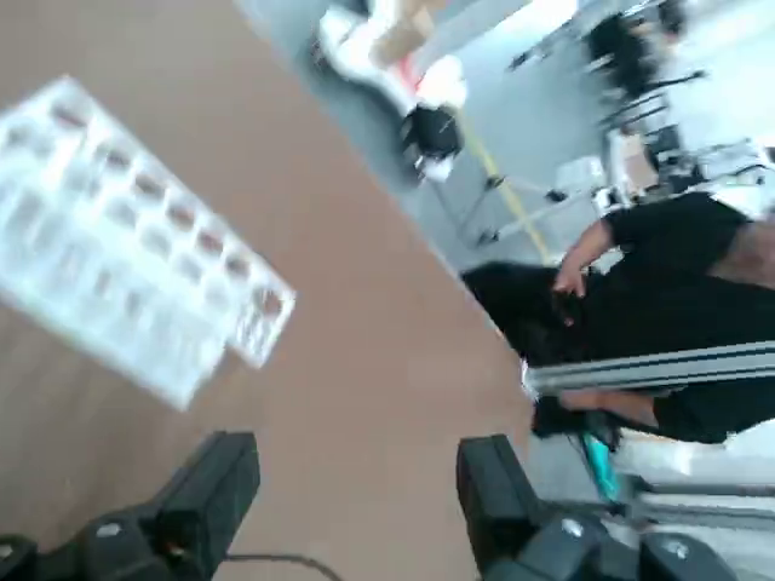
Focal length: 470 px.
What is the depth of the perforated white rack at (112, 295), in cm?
35.4
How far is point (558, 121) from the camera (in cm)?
427.6
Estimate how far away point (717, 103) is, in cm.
532.2
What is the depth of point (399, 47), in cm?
183.8
